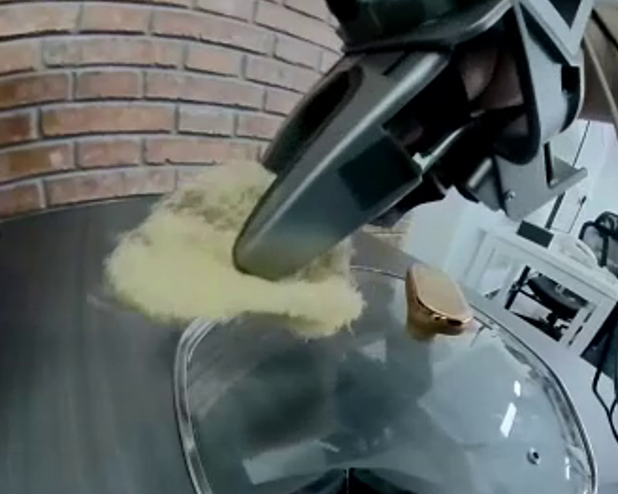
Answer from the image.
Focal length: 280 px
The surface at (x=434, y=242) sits 41.1 inches from the camera.
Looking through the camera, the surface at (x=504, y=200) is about 5.2 inches away.
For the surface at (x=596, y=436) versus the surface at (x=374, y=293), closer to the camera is the surface at (x=596, y=436).
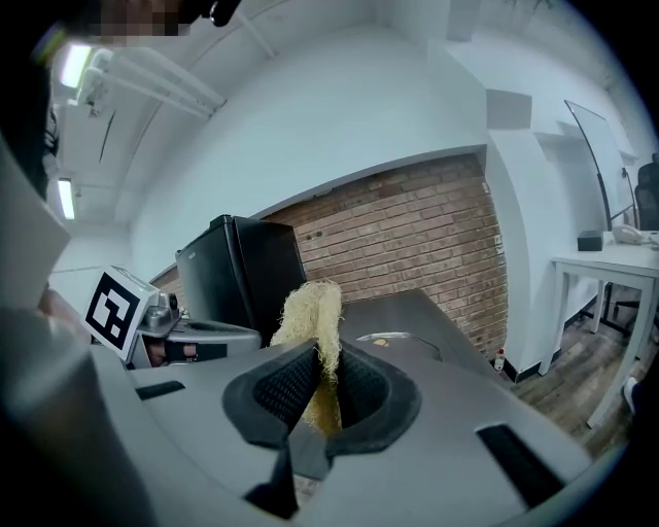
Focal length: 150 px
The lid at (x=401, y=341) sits 16.0 inches from the camera.
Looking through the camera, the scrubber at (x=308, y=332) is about 4.4 inches away.
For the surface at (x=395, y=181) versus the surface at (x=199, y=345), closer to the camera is the surface at (x=199, y=345).
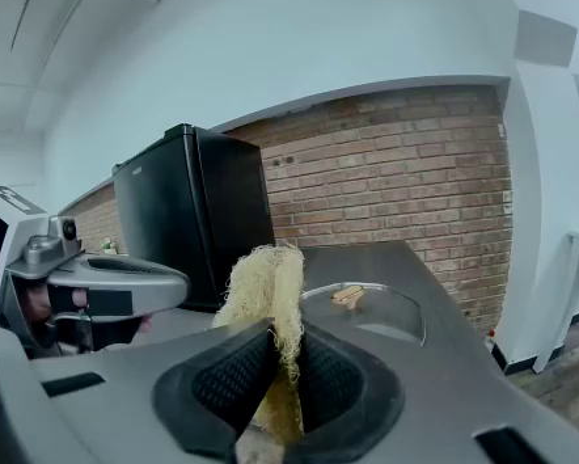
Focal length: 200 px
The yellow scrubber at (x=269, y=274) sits 4.8 inches from the camera.
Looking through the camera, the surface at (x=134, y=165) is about 18.5 inches away.
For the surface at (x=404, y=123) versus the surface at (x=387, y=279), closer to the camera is the surface at (x=387, y=279).
